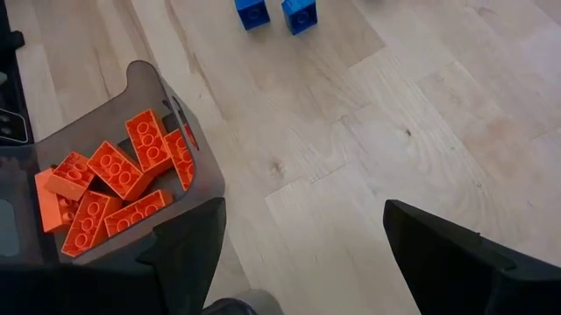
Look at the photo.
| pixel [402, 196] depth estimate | 0.258 meters. |
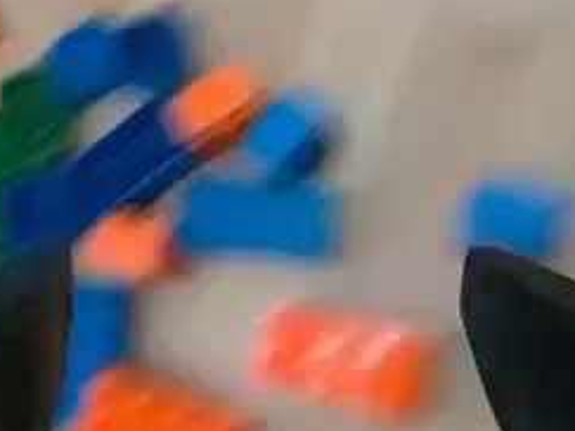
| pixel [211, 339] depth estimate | 0.335 meters. |
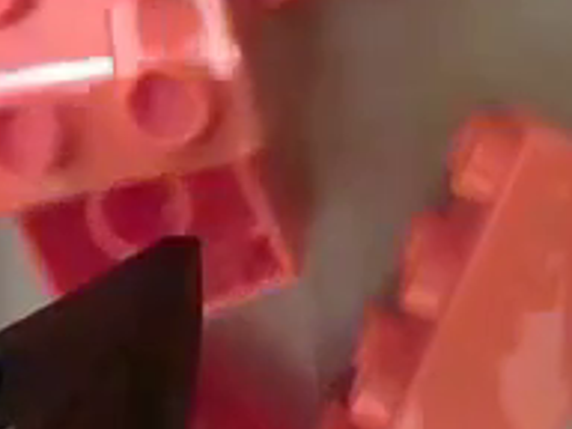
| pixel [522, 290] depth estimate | 0.115 meters. |
